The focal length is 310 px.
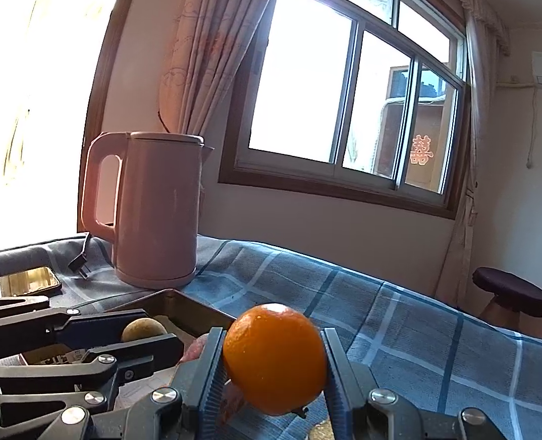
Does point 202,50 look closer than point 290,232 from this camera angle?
Yes

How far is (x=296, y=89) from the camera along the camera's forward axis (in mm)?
1396

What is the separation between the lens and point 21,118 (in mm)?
1720

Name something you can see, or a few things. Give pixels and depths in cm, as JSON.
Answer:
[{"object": "large orange", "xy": [274, 357], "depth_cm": 8.8}]

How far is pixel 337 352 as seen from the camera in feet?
0.32

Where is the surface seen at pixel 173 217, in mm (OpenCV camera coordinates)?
(-144, -6, 442)

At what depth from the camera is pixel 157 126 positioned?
1068 millimetres

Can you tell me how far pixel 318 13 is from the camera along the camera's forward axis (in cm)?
133.5

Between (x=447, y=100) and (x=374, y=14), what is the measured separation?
0.93m

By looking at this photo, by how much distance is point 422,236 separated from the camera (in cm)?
196.0

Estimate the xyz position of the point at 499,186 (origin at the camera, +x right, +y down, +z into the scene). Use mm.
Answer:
(1835, -326, 2002)

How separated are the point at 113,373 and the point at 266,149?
1357 millimetres

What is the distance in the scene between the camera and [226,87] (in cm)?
104.5

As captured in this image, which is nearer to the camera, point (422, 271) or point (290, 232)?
point (290, 232)

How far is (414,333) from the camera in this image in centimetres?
35.9

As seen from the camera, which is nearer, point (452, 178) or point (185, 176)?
point (185, 176)

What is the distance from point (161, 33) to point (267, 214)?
35.07 inches

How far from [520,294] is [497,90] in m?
1.72
